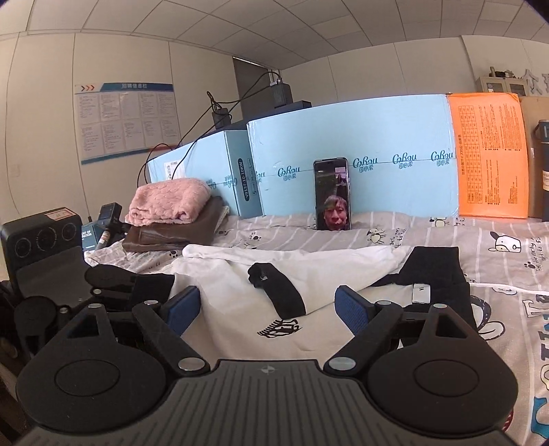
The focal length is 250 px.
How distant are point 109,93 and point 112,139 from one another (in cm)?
48.3

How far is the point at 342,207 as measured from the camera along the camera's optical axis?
19.86 inches

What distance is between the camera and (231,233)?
1.993ft

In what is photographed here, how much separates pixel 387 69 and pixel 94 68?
390.9 cm

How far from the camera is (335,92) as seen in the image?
3690 millimetres

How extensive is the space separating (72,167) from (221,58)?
2.544 meters

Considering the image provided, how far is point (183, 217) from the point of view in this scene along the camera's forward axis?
60.0 cm

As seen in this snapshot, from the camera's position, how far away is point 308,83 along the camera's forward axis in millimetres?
3866

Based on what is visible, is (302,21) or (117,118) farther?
(302,21)

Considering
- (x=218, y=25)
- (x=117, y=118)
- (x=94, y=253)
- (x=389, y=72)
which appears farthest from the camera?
(x=389, y=72)

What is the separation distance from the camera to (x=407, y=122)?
435 millimetres

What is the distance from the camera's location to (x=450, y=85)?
259.9 centimetres

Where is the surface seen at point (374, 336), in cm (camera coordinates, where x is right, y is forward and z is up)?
(3.2, 6.6, -3.2)

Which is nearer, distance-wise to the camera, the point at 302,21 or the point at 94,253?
the point at 94,253

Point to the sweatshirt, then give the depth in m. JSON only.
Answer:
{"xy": [261, 292], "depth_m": 0.313}

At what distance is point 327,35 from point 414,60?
1410 millimetres

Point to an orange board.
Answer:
(487, 154)

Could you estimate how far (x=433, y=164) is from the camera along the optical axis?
43.5cm

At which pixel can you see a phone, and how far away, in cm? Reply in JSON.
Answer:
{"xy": [332, 194], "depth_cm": 51.5}

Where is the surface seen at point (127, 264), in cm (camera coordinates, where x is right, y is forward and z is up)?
(-31.6, 52.3, -8.2)
